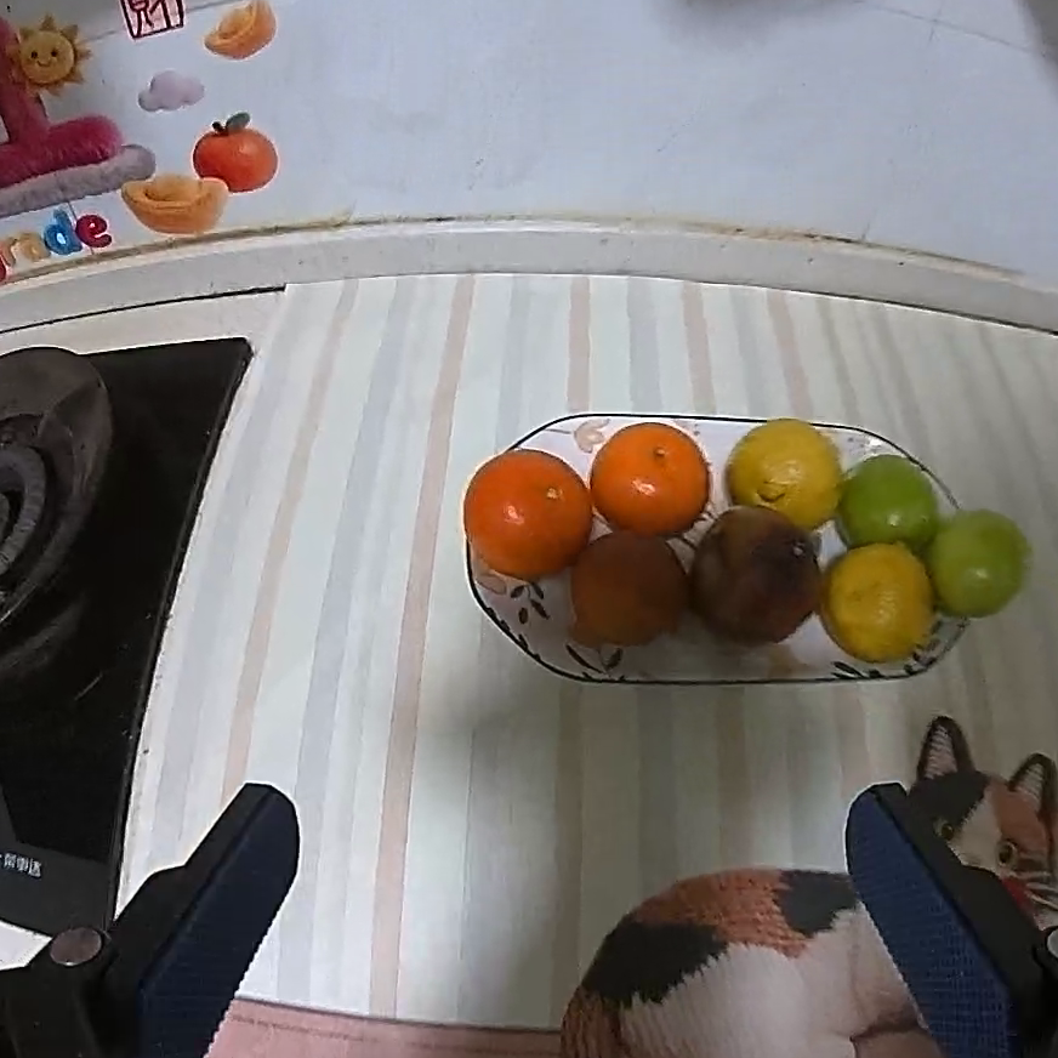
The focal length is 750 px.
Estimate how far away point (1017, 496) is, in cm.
43.0
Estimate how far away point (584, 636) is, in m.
0.367
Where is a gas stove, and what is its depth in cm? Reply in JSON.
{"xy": [0, 728], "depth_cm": 33.5}
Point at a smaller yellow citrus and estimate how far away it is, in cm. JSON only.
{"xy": [876, 607], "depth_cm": 32.7}
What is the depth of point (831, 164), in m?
0.420
